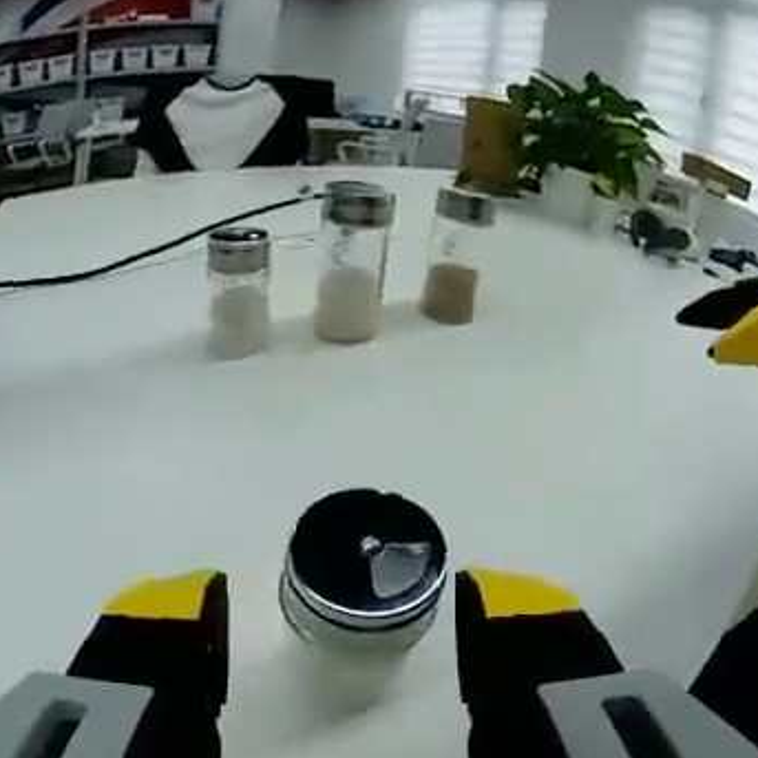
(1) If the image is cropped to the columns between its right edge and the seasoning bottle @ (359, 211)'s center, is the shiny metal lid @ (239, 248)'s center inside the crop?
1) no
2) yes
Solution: 1
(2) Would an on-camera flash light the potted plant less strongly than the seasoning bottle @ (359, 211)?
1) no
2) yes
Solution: 2
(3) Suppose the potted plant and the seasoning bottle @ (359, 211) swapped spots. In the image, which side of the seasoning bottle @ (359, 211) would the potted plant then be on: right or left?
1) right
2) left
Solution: 2
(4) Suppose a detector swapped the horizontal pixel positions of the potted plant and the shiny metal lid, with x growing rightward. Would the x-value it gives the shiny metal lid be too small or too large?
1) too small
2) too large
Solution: 2
